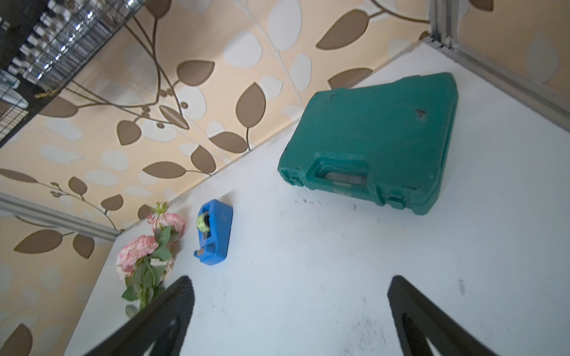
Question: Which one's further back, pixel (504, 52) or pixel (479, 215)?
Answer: pixel (504, 52)

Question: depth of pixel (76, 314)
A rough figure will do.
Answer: approx. 66 cm

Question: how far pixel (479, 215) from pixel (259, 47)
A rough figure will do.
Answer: approx. 44 cm

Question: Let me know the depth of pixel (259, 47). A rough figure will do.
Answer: approx. 41 cm

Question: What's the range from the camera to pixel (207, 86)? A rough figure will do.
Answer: approx. 45 cm

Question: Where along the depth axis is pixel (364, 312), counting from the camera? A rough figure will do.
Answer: approx. 24 cm

